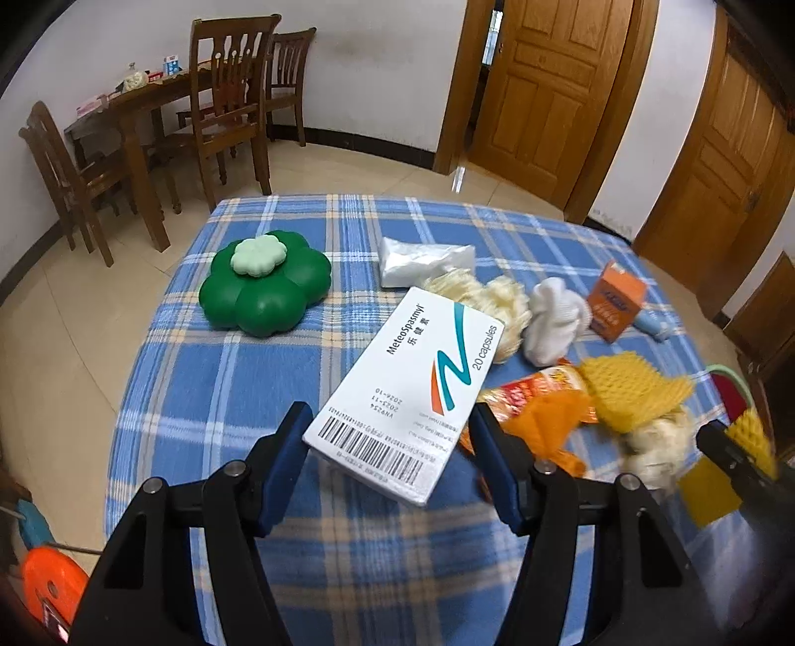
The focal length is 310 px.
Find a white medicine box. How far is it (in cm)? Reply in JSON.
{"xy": [412, 393], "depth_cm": 11.2}
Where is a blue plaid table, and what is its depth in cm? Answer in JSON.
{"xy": [208, 378], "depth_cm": 16.3}
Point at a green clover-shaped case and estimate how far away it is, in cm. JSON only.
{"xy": [263, 288], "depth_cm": 18.0}
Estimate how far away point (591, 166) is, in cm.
130.8
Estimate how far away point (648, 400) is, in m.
0.149
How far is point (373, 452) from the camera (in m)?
0.098
